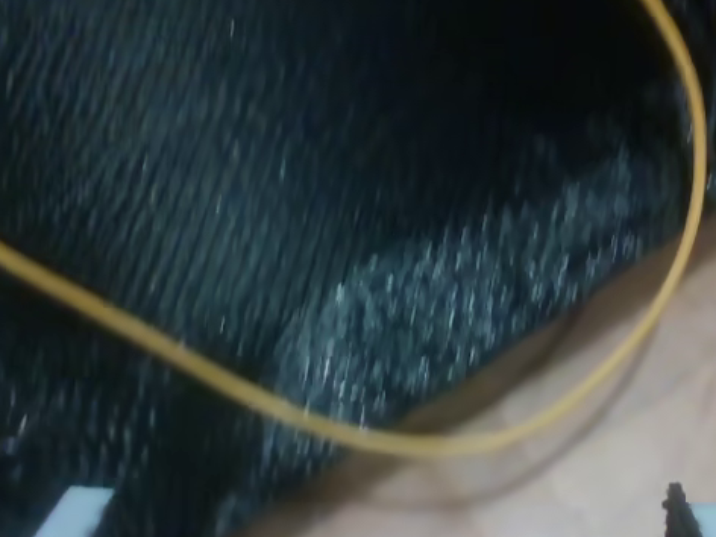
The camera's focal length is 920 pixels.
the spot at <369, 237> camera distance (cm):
41.8
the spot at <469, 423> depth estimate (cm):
43.6
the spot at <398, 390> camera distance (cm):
38.6
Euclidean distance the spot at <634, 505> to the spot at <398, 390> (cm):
12.5
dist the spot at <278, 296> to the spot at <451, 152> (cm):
10.8
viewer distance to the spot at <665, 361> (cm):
44.3
